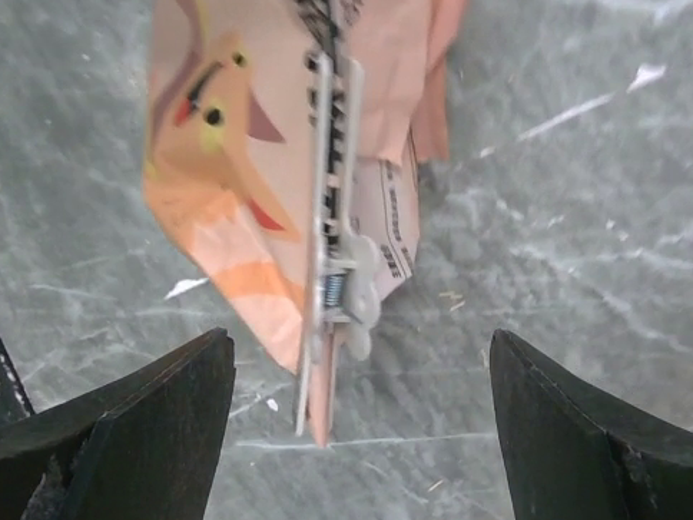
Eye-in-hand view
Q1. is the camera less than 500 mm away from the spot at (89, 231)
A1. Yes

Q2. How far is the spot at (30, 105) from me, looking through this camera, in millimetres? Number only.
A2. 346

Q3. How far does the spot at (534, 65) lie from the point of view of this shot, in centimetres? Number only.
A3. 32.7

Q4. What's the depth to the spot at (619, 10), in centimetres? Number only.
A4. 32.4

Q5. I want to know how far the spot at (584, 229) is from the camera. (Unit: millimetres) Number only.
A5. 326

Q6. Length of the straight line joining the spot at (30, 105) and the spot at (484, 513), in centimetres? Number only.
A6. 36.5

